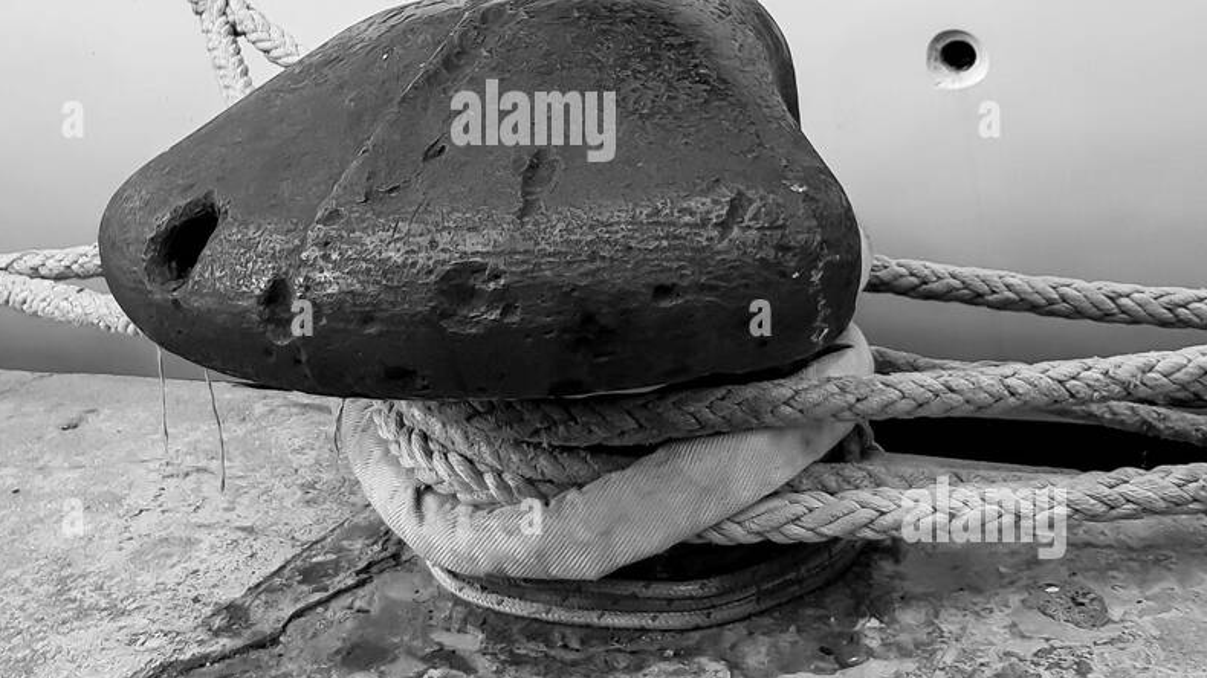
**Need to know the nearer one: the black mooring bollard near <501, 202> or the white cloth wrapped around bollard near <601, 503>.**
the black mooring bollard

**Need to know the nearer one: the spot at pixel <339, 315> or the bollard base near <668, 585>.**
the spot at pixel <339, 315>

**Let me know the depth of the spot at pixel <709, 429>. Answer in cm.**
132.1 cm

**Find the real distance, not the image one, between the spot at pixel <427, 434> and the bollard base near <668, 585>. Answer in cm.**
20.9 cm

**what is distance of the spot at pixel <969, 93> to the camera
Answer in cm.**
165.8 cm

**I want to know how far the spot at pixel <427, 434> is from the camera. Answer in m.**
1.360 m

